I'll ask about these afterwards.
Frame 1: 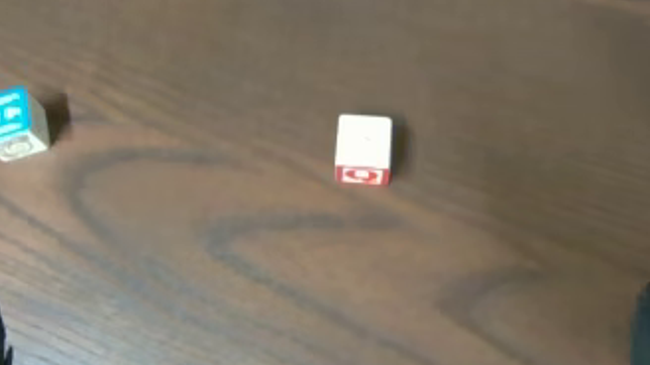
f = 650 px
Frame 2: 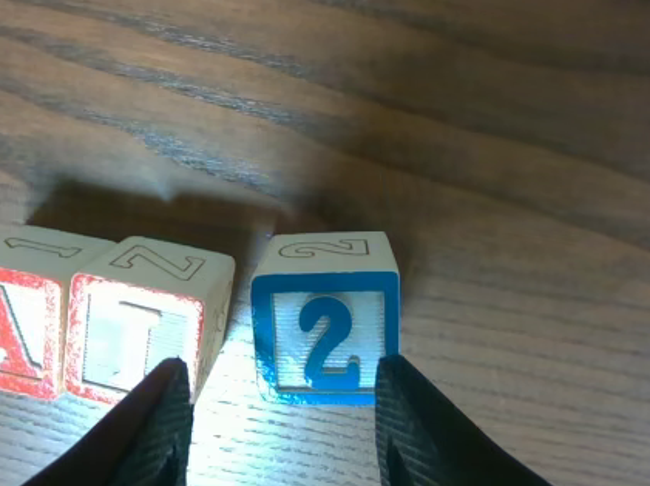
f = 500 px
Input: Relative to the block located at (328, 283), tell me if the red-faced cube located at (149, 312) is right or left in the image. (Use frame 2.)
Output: left
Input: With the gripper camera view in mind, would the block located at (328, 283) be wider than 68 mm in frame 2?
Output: No.
